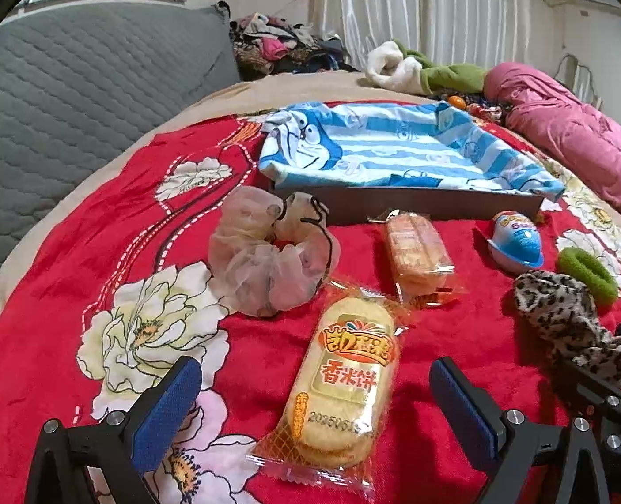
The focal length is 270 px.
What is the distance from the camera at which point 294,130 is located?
30.5 centimetres

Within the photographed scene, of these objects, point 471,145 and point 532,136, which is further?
point 532,136

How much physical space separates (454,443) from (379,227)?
17.4 centimetres

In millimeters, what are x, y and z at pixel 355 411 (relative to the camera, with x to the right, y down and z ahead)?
(17, 60, 91)

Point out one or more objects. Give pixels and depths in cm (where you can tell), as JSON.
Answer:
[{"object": "grey quilted headboard", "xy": [79, 95]}, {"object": "orange biscuit pack", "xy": [417, 251], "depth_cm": 16.8}, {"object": "blue toy egg", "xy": [516, 241], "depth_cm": 16.0}, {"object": "yellow rice-cracker pack", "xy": [344, 387], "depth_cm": 9.8}, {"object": "sheer beige scrunchie", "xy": [269, 259], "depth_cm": 15.2}, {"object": "red floral blanket", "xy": [57, 259]}]

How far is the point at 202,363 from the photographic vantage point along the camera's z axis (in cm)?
13.2

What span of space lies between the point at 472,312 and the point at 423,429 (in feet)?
0.273

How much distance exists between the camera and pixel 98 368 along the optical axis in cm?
12.4

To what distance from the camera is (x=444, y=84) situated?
754 millimetres

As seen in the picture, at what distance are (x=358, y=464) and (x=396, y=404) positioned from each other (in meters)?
0.036

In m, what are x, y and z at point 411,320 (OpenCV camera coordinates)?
(0.059, 0.039, 0.147)

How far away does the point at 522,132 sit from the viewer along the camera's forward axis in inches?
21.79

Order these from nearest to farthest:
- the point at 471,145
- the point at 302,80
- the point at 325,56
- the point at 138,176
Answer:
the point at 138,176 → the point at 471,145 → the point at 302,80 → the point at 325,56

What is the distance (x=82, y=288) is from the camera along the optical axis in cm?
18.0

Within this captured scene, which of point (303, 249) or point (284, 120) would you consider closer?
point (303, 249)

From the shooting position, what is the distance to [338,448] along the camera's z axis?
0.082 metres

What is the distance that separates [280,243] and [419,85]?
96.9 centimetres

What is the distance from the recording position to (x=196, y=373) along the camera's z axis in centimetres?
10.2
